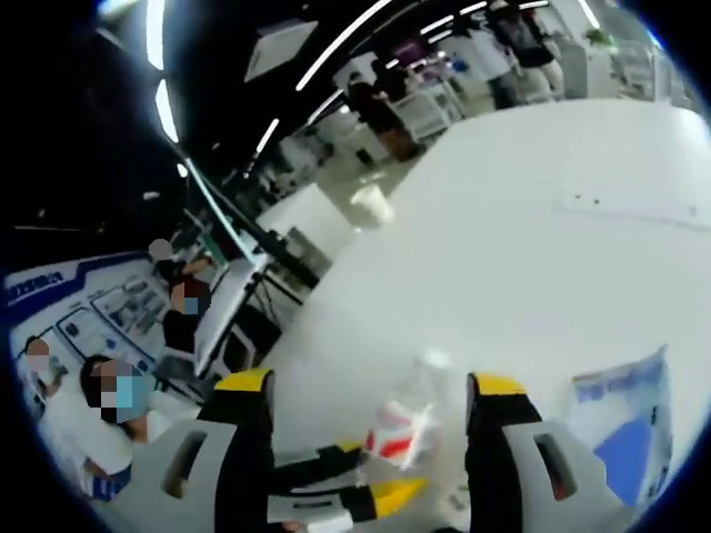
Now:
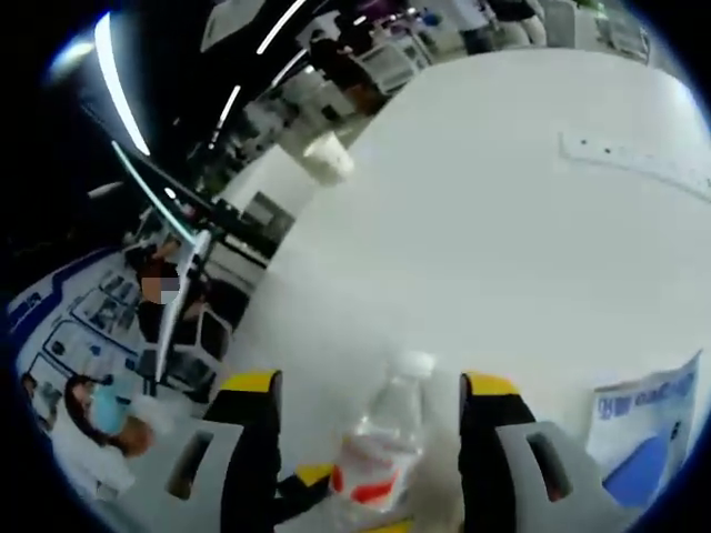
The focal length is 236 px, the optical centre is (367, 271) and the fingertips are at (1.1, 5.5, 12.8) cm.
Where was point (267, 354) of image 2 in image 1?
[306, 364]
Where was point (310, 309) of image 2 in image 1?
[350, 328]
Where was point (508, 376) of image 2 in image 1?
[512, 375]
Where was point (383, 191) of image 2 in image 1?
[418, 238]
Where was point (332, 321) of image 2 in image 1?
[369, 337]
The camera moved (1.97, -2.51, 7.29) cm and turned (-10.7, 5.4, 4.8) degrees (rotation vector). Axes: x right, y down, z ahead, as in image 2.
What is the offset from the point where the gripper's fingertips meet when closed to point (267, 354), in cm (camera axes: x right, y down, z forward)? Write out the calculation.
Same point in image 1: (306, 364)
Lens distortion: large, but it mostly cancels out here
Corrected for the turn = (306, 364) rotated by (10.7, -5.4, -4.8) degrees = (292, 323)
Disparity in y = 323 - 354 = -31 px
Pixels from centre = 323 - 271 = 52 px
Depth = (focal length * move down - pixels from centre * move ahead) / disparity = (236 * (-2.51) - 52 * 7.29) / (-31) = (-592.36 - 379.08) / (-31) = -971.44 / (-31) = 31.3 cm
Right of the camera ~ -14.9 cm
Down from the camera ~ 12.5 cm
From the fingertips = (right, down, depth) - fingertips = (-14.9, 12.5, 31.3) - (1.1, 5.5, 12.8) = (-16.0, 7.0, 18.5) cm
Between the fingers? no
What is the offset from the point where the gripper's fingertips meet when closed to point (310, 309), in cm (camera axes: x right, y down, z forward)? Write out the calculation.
Same point in image 1: (350, 328)
Lens distortion: small
Corrected for the turn = (350, 328) rotated by (10.7, -5.4, -4.8) degrees = (331, 285)
Disparity in y = 285 - 309 = -24 px
Pixels from centre = 285 - 271 = 14 px
Depth = (focal length * move down - pixels from centre * move ahead) / disparity = (236 * (-2.51) - 14 * 7.29) / (-24) = (-592.36 - 102.06) / (-24) = -694.42 / (-24) = 28.9 cm
Right of the camera ~ -7.2 cm
Down from the camera ~ 4.8 cm
From the fingertips = (right, down, depth) - fingertips = (-7.2, 4.8, 28.9) - (1.1, 5.5, 12.8) = (-8.3, -0.7, 16.1) cm
Between the fingers? no
